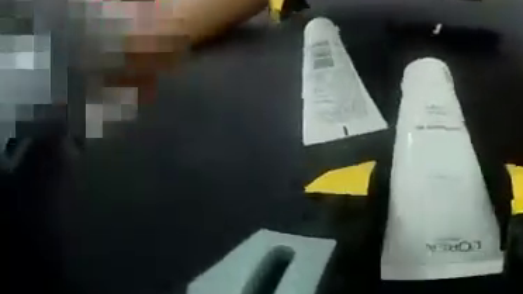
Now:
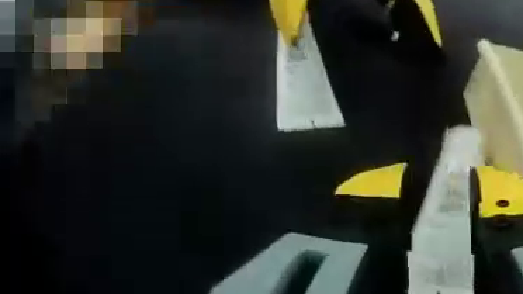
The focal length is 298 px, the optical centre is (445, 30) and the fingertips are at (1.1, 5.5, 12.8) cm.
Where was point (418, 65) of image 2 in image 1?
[471, 53]
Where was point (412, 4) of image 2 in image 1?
out of view
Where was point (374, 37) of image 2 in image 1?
[416, 37]
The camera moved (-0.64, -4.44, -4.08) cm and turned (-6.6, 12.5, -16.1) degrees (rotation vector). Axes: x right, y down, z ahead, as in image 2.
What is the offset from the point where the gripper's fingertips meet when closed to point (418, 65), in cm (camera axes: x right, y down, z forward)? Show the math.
Match in image 1: (471, 53)
Lens distortion: small
Without the rotation = (471, 53) rotated by (6.6, -12.5, 16.1) degrees = (404, 16)
Parallax in y = 16 - 65 = -49 px
Pixels from centre = 16 - 30 = -14 px
Depth = (focal length * move down - pixels from centre * move ahead) / parallax = (298 * (-4.44) - (-14) * (-4.08)) / (-49) = (-1323.12 - 57.12) / (-49) = -1380.24 / (-49) = 28.2 cm
Right of the camera = (x - centre x) * depth / focal length = (418 - 445) * 28.2 / 298 = -2.6 cm
Down from the camera = (y - centre y) * depth / focal length = (65 - 30) * 28.2 / 298 = 3.3 cm
Offset = (right, down, depth) - fingertips = (-2.6, 3.3, 28.2) - (1.1, 5.5, 12.8) = (-3.7, -2.2, 15.4) cm
If I closed now, would that point be between the fingertips? no
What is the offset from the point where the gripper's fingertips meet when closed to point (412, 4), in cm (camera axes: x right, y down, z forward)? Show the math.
Match in image 1: out of view, so can't triangulate
Depth: about 22.0 cm
Right of the camera = (x - centre x) * depth / focal length = (412 - 445) * 22.0 / 298 = -2.4 cm
Down from the camera = (y - centre y) * depth / focal length = (4 - 30) * 22.0 / 298 = -1.9 cm
Offset = (right, down, depth) - fingertips = (-2.4, -1.9, 22.0) - (1.1, 5.5, 12.8) = (-3.5, -7.4, 9.2) cm
If I closed now, would that point be between the fingertips? no
